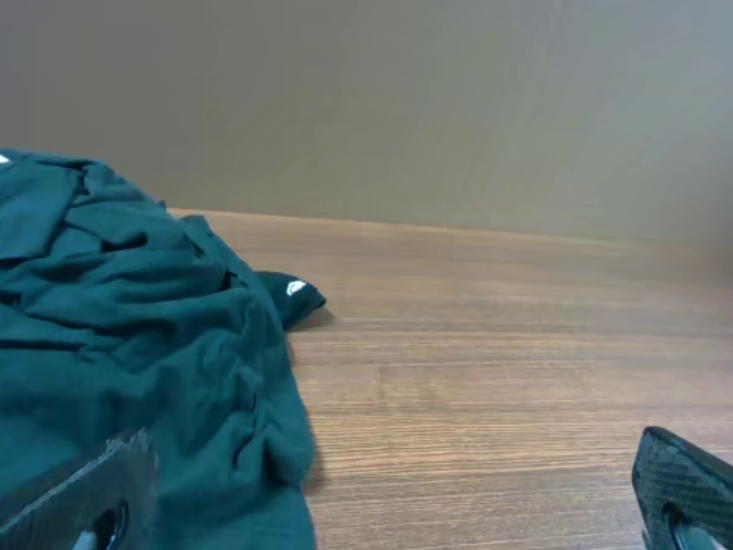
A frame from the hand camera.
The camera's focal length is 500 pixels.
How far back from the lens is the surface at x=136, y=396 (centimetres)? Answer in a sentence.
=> The distance between the lens and the surface at x=136, y=396 is 27.7 cm.
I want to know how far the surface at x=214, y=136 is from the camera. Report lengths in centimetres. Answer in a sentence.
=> The range from the camera to the surface at x=214, y=136 is 56.6 cm.
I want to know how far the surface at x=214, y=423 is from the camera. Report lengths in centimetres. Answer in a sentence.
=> The depth of the surface at x=214, y=423 is 28.9 cm.
